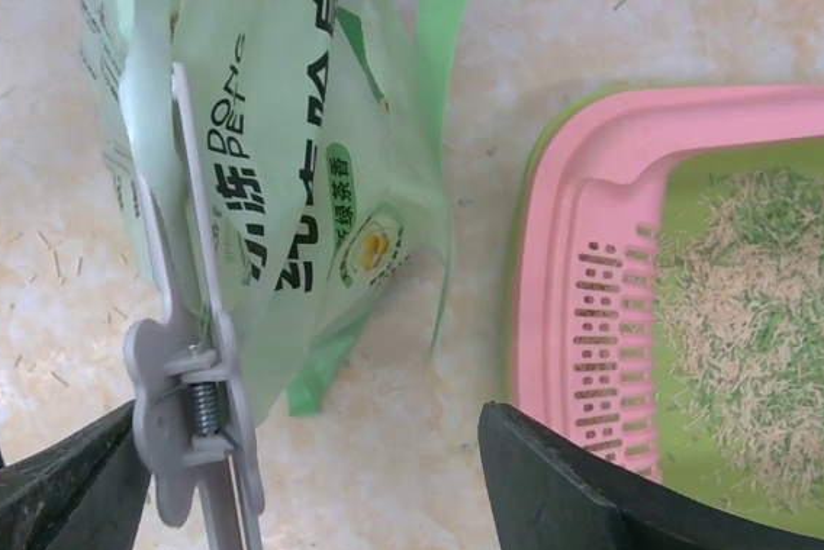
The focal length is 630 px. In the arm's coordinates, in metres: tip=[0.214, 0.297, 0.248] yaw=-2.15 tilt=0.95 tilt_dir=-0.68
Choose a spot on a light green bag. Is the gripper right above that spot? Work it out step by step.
Light green bag: at (309, 47)
Spot straight below the gripper: (271, 389)
Offset right in the image ≈ -0.002 m
Offset up in the image ≈ 0.100 m
Image right, in the arm's axes = (cos(yaw), sin(yaw)) = (cos(-2.15), sin(-2.15)) = (-0.547, -0.837)
Image up, in the arm's axes = (-sin(yaw), cos(yaw)) = (0.837, -0.547)
Move = offset right * image right + offset up * image up = -0.002 * (-0.547, -0.837) + 0.100 * (0.837, -0.547) = (0.085, -0.053) m
New position = tip + move = (0.214, 0.297) + (0.085, -0.053) = (0.299, 0.244) m
Length of the move = sqrt(0.085^2 + (-0.053)^2) = 0.100 m
Lined up (within 0.02 m)? 0.100 >= 0.02, so no
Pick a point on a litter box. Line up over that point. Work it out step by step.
Litter box: at (630, 156)
Spot straight below the gripper: (271, 389)
Offset right in the image ≈ 0.161 m
Offset up in the image ≈ 0.112 m
Image right, in the arm's axes = (cos(yaw), sin(yaw)) = (cos(-2.15), sin(-2.15)) = (-0.547, -0.837)
Image up, in the arm's axes = (-sin(yaw), cos(yaw)) = (0.837, -0.547)
Move = offset right * image right + offset up * image up = 0.161 * (-0.547, -0.837) + 0.112 * (0.837, -0.547) = (0.006, -0.196) m
New position = tip + move = (0.214, 0.297) + (0.006, -0.196) = (0.220, 0.101) m
Length of the move = sqrt(0.006^2 + (-0.196)^2) = 0.196 m
Lined up before moving (within 0.02 m)? 0.196 >= 0.02, so no
